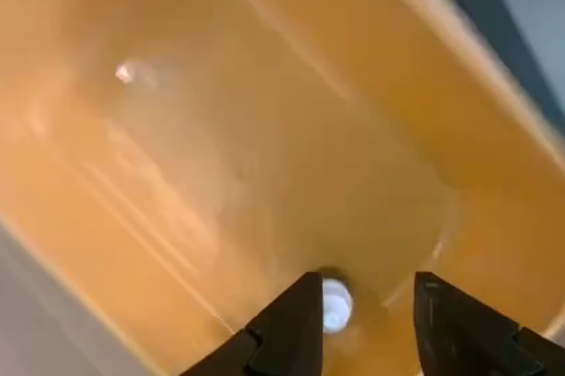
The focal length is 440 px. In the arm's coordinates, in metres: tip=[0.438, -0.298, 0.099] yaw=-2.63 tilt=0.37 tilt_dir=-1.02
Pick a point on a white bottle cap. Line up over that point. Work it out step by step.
White bottle cap: at (334, 305)
Going straight down, the gripper lands at: (356, 255)
Error right in the image ≈ -0.009 m
Error up in the image ≈ -0.020 m
Image right, in the arm's axes = (cos(yaw), sin(yaw)) = (cos(-2.63), sin(-2.63)) = (-0.872, -0.490)
Image up, in the arm's axes = (-sin(yaw), cos(yaw)) = (0.490, -0.872)
Move = error right · image right + error up · image up = -0.009 · (-0.872, -0.490) + (-0.020) · (0.490, -0.872) = (-0.002, 0.022) m
Goal = tip + move = (0.438, -0.298) + (-0.002, 0.022) = (0.436, -0.276) m
Distance to move = √((-0.002)² + 0.022²) = 0.022 m
Lined up before the move (within 0.02 m)? 0.022 ≥ 0.02, so no
